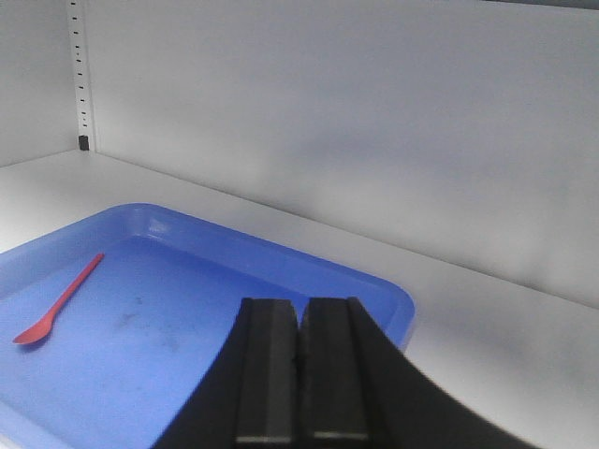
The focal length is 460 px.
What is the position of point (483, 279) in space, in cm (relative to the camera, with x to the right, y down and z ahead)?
(19.6, 7.3, 49.3)

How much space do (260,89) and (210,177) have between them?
153mm

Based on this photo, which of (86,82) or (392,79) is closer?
(392,79)

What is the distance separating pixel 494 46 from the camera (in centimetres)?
43.9

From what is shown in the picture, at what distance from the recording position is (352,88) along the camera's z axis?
0.516 meters

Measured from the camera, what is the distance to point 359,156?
537 millimetres

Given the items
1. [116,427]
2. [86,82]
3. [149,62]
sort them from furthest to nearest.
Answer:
[86,82] > [149,62] > [116,427]

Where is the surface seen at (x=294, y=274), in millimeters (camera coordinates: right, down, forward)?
(-4, 61, 434)

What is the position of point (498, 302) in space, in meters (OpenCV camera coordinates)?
(0.196, 0.090, 0.455)

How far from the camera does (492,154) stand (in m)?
0.468

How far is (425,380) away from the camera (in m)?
0.084

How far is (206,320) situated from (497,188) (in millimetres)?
316

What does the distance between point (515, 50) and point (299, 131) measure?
0.801 ft

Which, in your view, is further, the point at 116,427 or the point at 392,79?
the point at 392,79

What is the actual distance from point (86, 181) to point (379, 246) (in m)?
0.400

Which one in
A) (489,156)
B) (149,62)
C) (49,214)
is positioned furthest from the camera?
(149,62)

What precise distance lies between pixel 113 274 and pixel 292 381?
0.378 m

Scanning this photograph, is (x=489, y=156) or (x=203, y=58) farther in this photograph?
(x=203, y=58)

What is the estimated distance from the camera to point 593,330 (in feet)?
1.399

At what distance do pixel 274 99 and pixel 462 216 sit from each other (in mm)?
259

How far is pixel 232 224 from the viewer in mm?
557

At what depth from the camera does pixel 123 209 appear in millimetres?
491

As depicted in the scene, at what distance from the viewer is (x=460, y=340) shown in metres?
0.397
